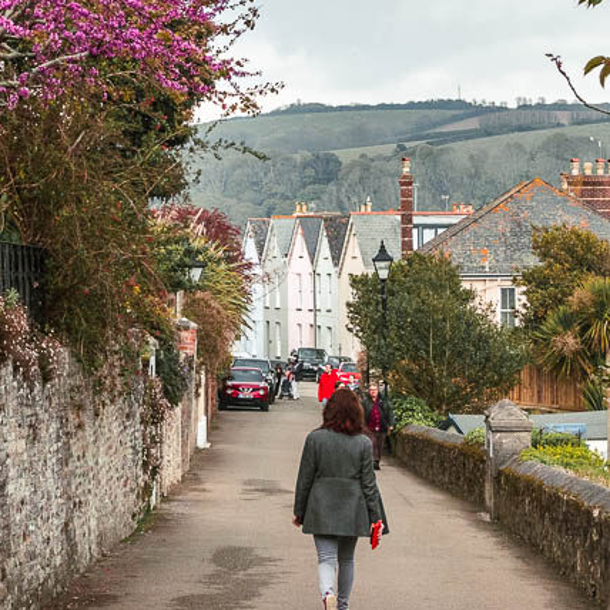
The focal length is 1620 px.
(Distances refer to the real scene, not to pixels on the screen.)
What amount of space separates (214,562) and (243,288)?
2723 cm

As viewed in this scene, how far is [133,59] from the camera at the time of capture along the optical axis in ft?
62.2

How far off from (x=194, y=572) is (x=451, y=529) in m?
5.49

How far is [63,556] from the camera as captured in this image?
1530 centimetres

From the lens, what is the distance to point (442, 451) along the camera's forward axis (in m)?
29.1

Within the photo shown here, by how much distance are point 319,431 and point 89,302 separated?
4.34 metres

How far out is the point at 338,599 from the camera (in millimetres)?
12945

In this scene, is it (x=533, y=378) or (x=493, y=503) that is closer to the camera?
(x=493, y=503)

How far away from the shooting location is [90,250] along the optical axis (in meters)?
16.1

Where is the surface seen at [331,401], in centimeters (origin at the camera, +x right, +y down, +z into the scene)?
(21, 77, 1317)

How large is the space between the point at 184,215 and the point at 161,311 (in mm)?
14847

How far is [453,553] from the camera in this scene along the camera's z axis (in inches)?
724

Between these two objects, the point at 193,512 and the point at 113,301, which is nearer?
the point at 113,301

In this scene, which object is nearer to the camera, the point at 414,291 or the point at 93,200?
the point at 93,200

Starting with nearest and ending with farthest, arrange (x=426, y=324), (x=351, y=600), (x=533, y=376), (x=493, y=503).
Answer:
(x=351, y=600)
(x=493, y=503)
(x=426, y=324)
(x=533, y=376)

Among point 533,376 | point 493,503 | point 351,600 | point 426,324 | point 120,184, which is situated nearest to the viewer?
point 351,600

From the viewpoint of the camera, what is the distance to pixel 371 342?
45755 millimetres

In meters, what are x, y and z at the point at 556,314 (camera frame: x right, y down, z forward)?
(7.22, 0.25, 47.01)

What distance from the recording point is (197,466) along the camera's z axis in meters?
35.1

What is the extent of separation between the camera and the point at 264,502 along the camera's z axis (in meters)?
25.9

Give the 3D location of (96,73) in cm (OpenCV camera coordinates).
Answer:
(-237, -263, 1823)

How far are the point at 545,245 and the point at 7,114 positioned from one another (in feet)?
153

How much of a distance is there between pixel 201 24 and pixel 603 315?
26.1m
